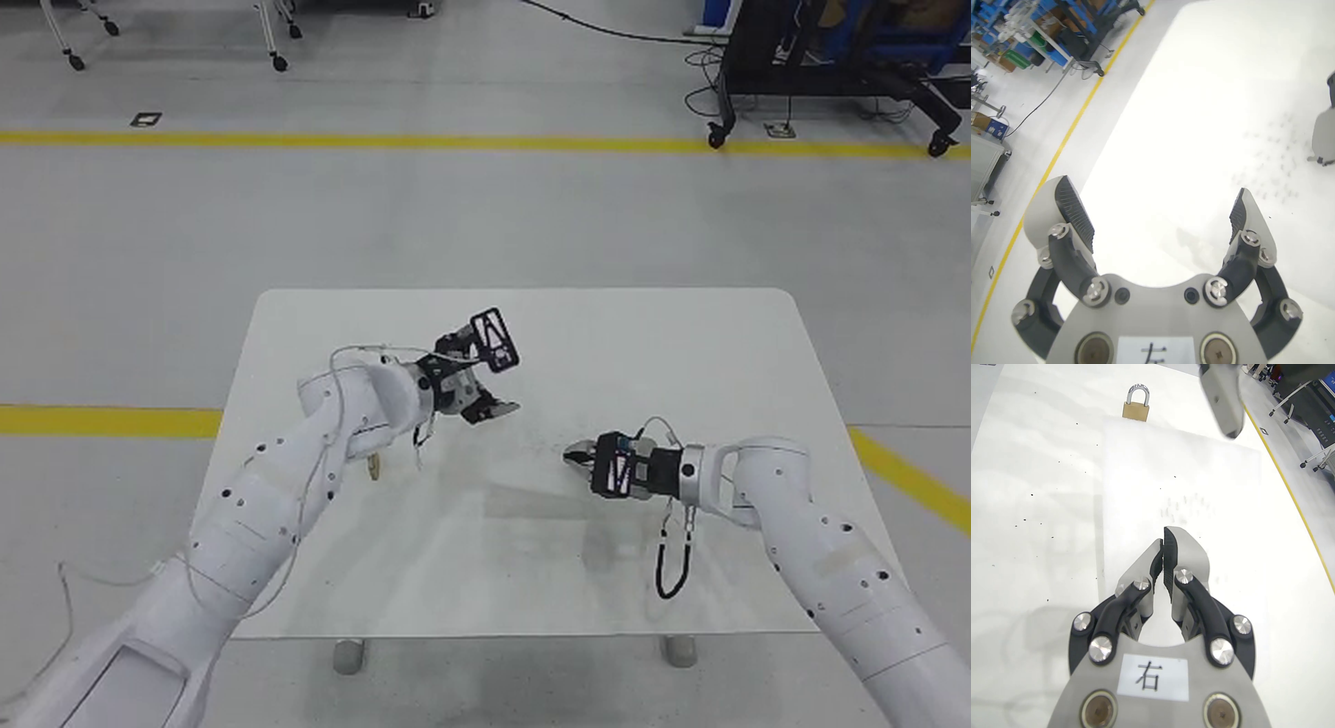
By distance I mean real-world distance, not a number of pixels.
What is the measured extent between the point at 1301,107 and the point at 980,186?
3473 mm

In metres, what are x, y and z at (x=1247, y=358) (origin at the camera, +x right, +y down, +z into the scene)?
(0.031, 0.058, 0.048)

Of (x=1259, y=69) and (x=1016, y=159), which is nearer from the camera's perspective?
(x=1259, y=69)

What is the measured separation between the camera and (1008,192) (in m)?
2.14

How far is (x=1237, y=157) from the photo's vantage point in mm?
262

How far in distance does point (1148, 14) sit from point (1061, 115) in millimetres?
1583

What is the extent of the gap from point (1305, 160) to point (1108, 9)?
3.07 m

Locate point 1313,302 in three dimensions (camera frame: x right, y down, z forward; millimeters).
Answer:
(197, 148, 174)

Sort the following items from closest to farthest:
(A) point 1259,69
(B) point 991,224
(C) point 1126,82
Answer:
(A) point 1259,69
(C) point 1126,82
(B) point 991,224

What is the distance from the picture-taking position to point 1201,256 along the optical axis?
0.811ft

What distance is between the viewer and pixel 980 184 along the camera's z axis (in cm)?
234.5

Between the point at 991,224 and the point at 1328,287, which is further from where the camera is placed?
the point at 991,224

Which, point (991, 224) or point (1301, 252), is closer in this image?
point (1301, 252)

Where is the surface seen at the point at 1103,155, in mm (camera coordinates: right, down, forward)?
(-120, -66, 407)

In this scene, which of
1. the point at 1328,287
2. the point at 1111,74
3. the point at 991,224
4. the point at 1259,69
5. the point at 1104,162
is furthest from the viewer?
the point at 991,224

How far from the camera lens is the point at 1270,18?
0.31m

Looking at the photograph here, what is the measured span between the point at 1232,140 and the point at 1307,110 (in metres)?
0.12

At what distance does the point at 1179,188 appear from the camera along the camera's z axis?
293mm

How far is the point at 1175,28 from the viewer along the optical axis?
1.413 ft

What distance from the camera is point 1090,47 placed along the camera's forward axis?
1.88 meters

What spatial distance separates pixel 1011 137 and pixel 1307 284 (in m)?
3.62

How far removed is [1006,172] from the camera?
7.704 feet

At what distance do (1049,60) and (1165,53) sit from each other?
374.3 cm
